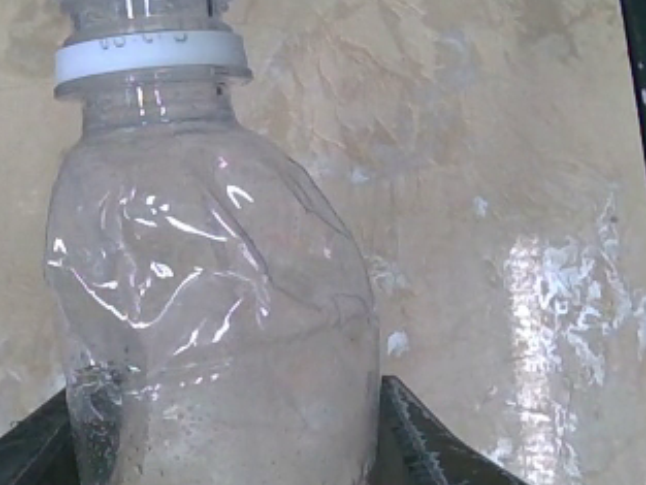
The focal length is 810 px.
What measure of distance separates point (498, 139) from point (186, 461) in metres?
0.280

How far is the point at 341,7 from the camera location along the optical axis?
39.0 centimetres

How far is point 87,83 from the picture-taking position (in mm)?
119

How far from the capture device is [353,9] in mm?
390

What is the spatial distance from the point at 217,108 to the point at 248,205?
18 millimetres

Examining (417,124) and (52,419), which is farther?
(417,124)

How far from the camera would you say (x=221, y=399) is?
0.107 metres

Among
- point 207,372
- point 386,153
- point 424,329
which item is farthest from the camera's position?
point 386,153

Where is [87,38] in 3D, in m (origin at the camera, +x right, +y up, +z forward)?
(-0.035, 0.030, 0.119)

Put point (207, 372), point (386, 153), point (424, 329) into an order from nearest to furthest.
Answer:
1. point (207, 372)
2. point (424, 329)
3. point (386, 153)

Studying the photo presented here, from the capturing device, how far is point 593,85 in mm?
367

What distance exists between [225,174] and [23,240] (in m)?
0.261

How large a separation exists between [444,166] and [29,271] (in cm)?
18.6

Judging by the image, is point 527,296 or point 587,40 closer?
point 527,296

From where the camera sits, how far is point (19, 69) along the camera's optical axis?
1.262 ft

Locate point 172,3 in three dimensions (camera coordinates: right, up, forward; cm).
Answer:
(-2.3, 3.6, 12.0)

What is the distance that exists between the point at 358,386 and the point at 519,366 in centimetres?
21.1

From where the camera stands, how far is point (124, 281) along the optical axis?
10.8cm

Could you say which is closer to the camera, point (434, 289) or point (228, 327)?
point (228, 327)

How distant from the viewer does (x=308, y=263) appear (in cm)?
11.8

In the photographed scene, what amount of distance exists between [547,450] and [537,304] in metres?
0.058

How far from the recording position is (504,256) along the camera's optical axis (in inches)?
13.22

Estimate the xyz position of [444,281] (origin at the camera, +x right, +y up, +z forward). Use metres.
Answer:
(0.049, -0.016, 0.333)
